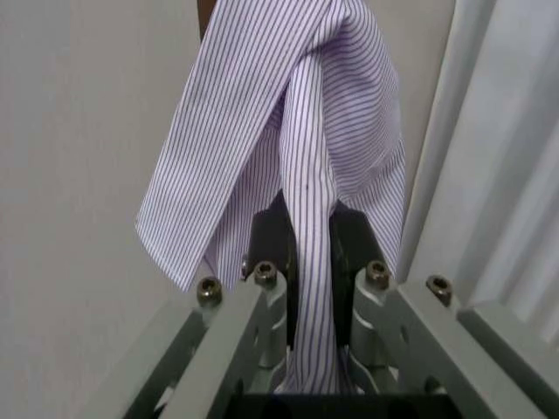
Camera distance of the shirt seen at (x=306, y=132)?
12.3 centimetres
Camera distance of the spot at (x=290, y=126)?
12.5 centimetres
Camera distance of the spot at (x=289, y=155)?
12.4 centimetres
